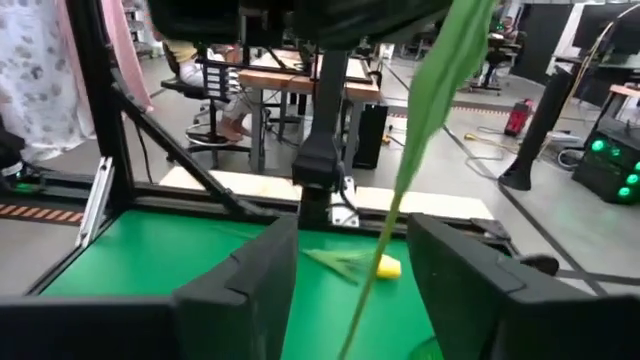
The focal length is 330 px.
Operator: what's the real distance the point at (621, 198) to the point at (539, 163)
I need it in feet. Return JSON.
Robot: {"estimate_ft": 2.4}
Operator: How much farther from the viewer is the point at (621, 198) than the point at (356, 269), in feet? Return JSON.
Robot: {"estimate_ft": 6.9}
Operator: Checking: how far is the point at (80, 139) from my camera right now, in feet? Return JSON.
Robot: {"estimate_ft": 9.1}
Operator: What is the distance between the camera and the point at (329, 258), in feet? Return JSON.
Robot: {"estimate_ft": 1.8}
